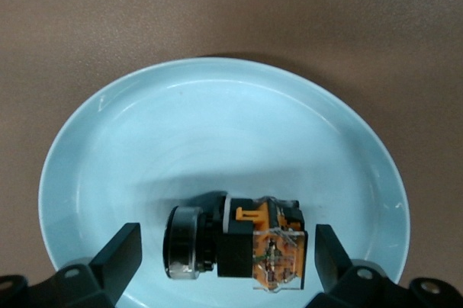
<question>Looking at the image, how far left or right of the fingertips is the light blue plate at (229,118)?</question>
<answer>right: 0.002 m</answer>
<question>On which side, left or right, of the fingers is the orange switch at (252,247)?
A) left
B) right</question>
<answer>B</answer>
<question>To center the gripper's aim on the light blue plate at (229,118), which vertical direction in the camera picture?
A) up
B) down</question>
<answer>A</answer>
